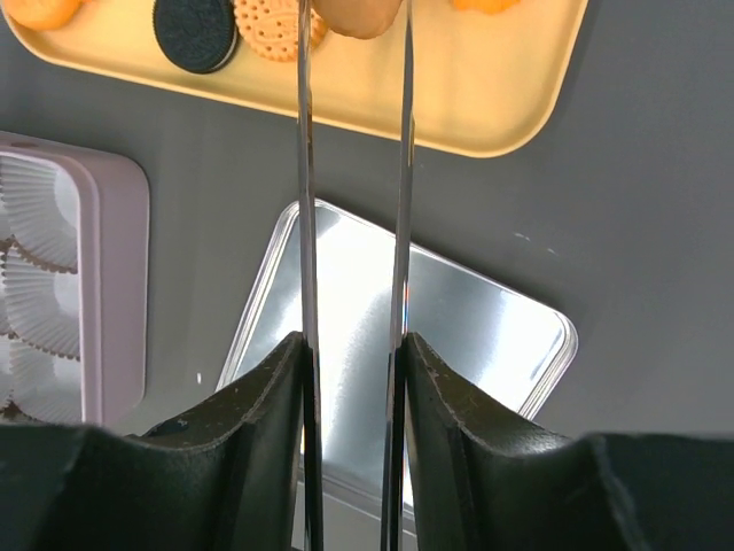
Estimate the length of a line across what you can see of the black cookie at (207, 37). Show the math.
Real span ≈ 4.4 cm
Edge pixels: (156, 37), (237, 37)
Span in pixels = 237 - 156 = 81 px
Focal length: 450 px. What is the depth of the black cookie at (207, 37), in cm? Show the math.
Distance = focal length · real span / span in pixels = 450 · 4.4 / 81 = 24.4 cm
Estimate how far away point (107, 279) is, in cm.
25.3
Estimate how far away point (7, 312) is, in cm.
27.0
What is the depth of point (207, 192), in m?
0.269
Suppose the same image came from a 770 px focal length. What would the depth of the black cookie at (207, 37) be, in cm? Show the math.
Distance = focal length · real span / span in pixels = 770 · 4.4 / 81 = 41.8 cm
